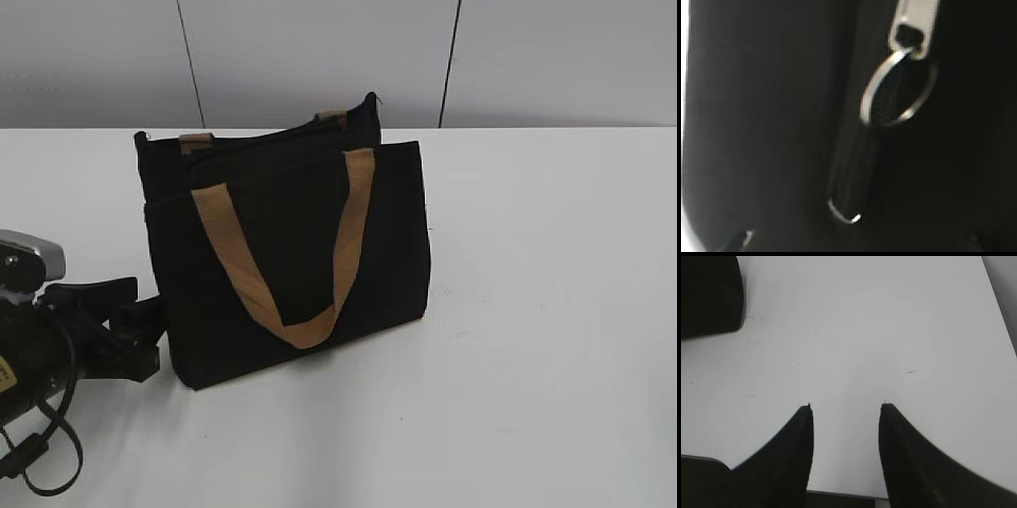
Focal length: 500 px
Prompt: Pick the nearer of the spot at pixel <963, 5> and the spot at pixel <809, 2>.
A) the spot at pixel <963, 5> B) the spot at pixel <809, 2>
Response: A)

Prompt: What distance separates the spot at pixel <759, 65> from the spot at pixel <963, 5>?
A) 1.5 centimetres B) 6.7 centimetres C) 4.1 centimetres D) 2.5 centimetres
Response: B)

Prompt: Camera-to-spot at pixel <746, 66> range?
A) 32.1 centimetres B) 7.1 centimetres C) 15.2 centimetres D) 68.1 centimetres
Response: C)

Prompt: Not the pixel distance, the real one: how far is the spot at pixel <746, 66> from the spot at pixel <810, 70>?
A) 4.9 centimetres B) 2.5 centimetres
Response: B)

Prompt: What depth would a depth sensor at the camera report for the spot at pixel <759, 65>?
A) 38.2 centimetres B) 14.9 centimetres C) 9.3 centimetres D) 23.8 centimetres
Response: B)

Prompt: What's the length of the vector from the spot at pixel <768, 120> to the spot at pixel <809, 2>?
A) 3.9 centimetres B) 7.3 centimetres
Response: A)

